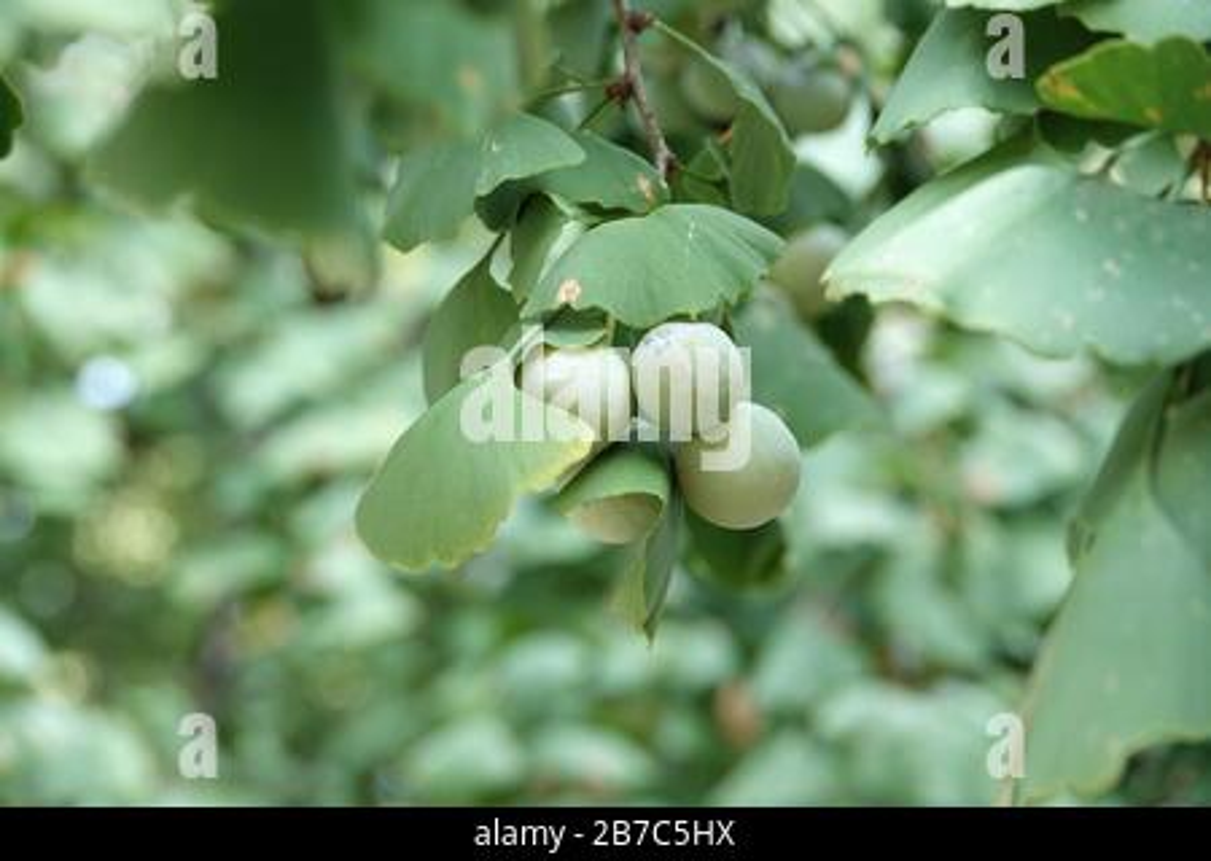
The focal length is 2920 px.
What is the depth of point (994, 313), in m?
0.56
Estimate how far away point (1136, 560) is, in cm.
56.7
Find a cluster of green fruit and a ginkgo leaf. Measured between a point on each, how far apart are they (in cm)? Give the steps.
Cluster of green fruit: pixel (679, 423), depth ≈ 58.3 cm
Ginkgo leaf: pixel (657, 265), depth ≈ 57.9 cm
Offset across the image ≈ 3.2 cm
Depth offset = 58.3 − 57.9 = 0.4 cm
Distance = √(offset across the image² + depth offset²) = √(3.2² + 0.4²) = 3.2 cm
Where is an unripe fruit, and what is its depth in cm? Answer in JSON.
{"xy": [746, 474], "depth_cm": 58.6}
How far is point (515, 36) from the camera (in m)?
0.44
